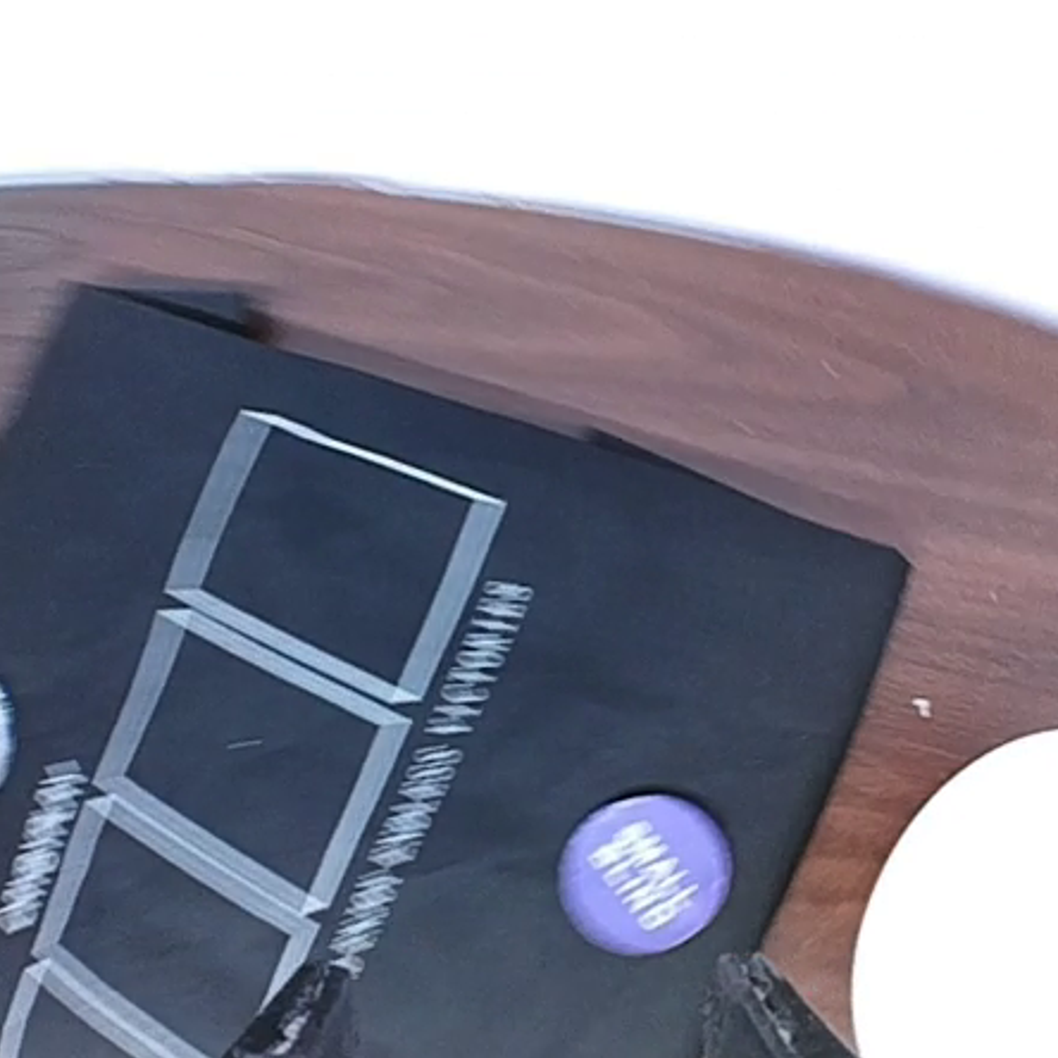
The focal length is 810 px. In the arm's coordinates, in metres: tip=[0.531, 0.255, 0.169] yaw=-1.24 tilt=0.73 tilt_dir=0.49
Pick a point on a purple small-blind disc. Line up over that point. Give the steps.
Purple small-blind disc: at (646, 863)
Going straight down, the gripper lands at: (596, 894)
Error right in the image ≈ 0.015 m
Error up in the image ≈ 0.010 m
Image right, in the arm's axes = (cos(yaw), sin(yaw)) = (cos(-1.24), sin(-1.24)) = (0.325, -0.946)
Image up, in the arm's axes = (-sin(yaw), cos(yaw)) = (0.946, 0.325)
Move = error right × image right + error up × image up = 0.015 × (0.325, -0.946) + 0.010 × (0.946, 0.325) = (0.014, -0.011) m
New position = tip + move = (0.531, 0.255) + (0.014, -0.011) = (0.545, 0.244) m
Distance to move = √(0.014² + (-0.011)²) = 0.018 m
Lined up to begin with (within 0.02 m)? 0.018 < 0.02, so yes
